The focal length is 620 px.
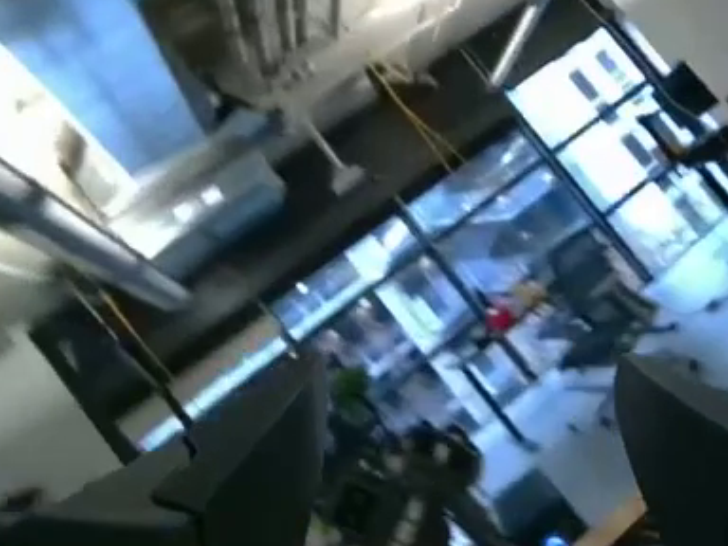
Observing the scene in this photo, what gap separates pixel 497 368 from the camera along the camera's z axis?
468.6cm

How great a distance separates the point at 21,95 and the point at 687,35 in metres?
4.22

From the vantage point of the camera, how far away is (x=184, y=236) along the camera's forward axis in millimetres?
4935

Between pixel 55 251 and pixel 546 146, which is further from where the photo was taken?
pixel 546 146

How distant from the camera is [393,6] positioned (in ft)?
14.15

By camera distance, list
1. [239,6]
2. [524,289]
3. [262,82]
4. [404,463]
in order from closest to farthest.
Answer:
[404,463]
[239,6]
[262,82]
[524,289]

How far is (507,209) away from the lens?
4795 millimetres

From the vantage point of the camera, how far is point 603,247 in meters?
4.64

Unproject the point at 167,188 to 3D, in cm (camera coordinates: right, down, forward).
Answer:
(-135.8, -59.1, 449.6)

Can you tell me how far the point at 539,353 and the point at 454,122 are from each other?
1.96 m

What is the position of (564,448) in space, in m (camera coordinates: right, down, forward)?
(1.289, 1.128, 3.854)

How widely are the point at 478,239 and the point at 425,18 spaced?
170.5 cm

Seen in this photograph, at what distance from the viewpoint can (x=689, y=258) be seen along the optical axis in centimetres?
459.4

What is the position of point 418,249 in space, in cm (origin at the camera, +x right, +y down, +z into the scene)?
(43.4, -18.6, 483.6)

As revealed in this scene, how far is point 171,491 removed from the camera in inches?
2.46

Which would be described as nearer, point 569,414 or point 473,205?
point 569,414

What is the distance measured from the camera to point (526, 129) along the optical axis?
484.8 centimetres

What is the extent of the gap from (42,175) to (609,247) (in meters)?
3.92

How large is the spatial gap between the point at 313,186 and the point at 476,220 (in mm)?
1323

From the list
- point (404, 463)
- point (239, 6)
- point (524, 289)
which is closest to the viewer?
point (404, 463)

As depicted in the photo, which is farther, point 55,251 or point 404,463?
point 55,251

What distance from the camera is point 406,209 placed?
488.9 centimetres

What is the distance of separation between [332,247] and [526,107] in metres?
1.91
